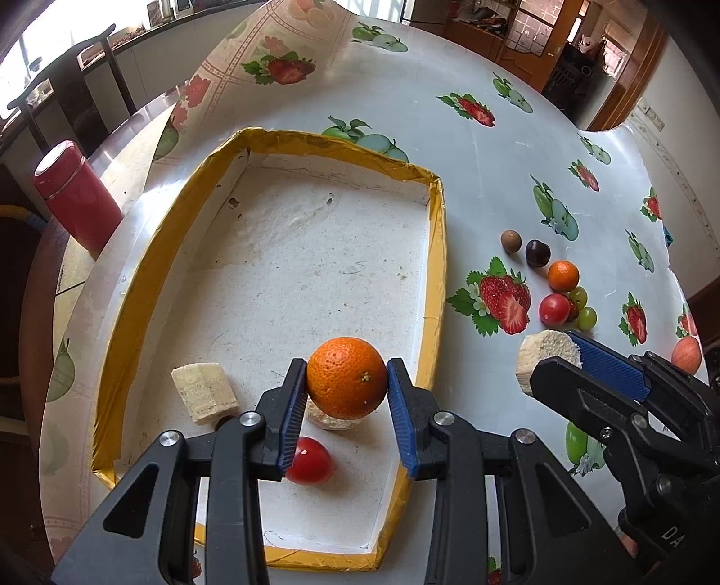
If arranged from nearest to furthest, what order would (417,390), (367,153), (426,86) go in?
1. (417,390)
2. (367,153)
3. (426,86)

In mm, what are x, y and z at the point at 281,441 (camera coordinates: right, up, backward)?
(-19, -43, -73)

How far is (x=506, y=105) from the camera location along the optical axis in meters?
0.320

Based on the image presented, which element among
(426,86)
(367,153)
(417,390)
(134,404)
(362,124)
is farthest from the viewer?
(426,86)

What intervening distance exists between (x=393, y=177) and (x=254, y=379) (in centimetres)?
20.0

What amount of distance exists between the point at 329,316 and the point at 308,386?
89 mm

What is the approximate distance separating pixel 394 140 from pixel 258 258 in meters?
0.186

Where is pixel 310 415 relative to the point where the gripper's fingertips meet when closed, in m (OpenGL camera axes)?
(-0.020, -0.032, -0.014)

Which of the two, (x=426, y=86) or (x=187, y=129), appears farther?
(x=426, y=86)

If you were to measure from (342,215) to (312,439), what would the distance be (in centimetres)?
17.5

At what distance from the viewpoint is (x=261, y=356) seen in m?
0.178

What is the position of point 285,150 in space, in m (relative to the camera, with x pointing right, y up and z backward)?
(-0.055, 0.131, -0.221)

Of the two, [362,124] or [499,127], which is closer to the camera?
[362,124]

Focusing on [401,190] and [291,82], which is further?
[291,82]

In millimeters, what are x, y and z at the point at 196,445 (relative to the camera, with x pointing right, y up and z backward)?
(-47, -47, -69)

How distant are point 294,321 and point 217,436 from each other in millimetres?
124

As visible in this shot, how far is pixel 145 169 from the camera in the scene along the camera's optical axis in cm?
29.1

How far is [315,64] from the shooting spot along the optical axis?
0.273 meters

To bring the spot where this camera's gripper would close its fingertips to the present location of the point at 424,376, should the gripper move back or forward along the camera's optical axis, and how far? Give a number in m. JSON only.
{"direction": "forward", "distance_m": 0.023}

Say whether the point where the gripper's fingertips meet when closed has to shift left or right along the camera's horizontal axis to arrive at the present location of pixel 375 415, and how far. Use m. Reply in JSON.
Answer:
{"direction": "right", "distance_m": 0.020}

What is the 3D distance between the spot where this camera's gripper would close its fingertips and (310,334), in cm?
6.3

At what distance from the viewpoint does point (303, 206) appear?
22.9cm

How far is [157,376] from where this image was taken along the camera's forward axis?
6.33 inches

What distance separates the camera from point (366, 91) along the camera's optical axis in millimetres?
269

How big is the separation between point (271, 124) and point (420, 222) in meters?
0.193

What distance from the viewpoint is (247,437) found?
7.1 cm

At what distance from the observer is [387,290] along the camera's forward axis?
0.678 feet
